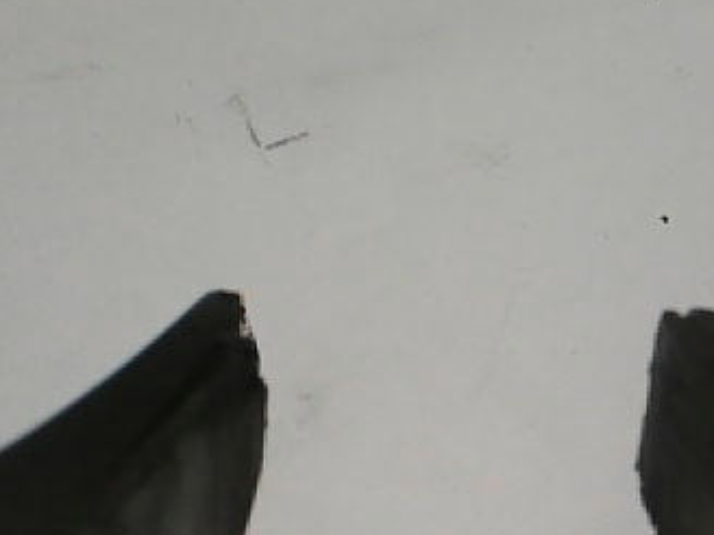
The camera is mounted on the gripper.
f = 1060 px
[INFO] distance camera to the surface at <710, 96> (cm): 38.5
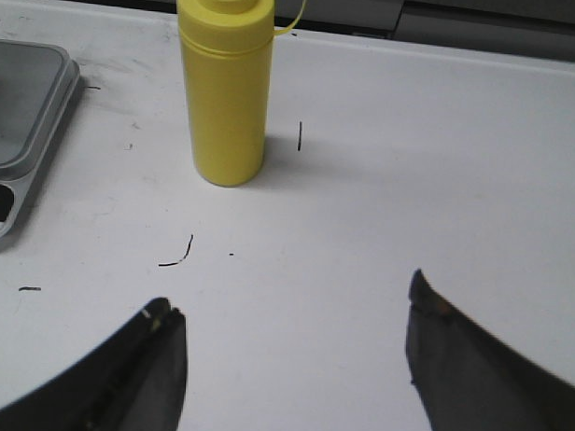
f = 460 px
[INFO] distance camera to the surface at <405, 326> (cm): 35.3
